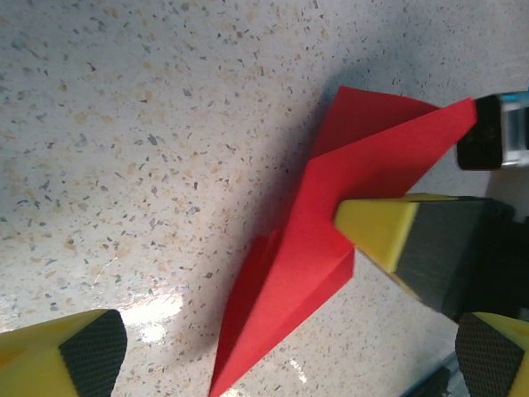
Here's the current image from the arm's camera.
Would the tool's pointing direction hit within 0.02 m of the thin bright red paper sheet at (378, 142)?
Nope

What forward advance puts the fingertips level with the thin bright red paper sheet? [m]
0.109

